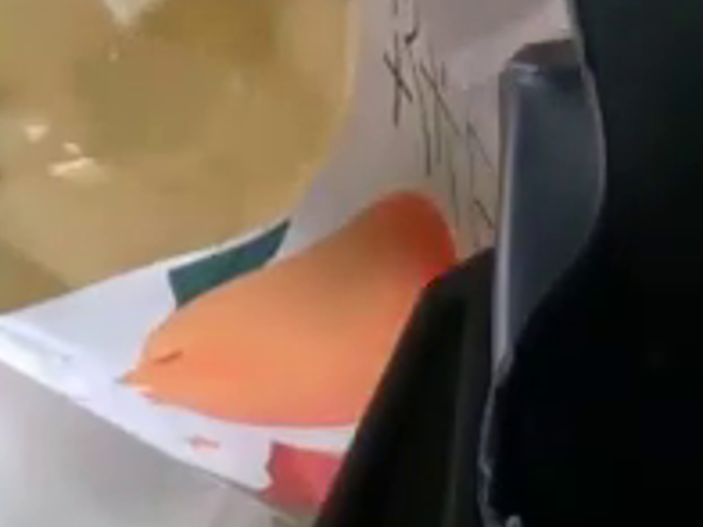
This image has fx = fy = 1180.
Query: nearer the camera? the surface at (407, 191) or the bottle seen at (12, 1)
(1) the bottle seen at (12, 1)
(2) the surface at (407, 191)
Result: 1
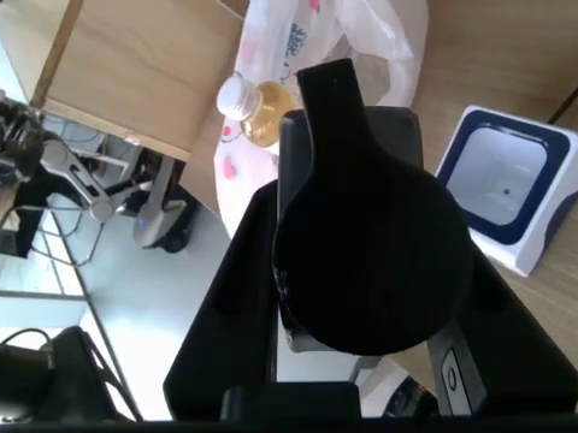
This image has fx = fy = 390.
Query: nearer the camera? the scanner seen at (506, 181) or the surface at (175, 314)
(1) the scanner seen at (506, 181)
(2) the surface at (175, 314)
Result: 1
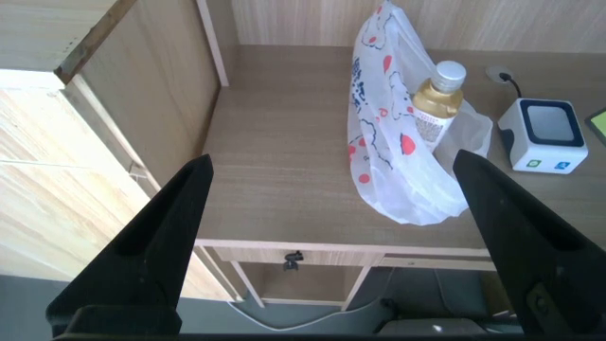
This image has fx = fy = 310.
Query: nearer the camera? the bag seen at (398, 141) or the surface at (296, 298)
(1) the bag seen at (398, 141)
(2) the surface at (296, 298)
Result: 1
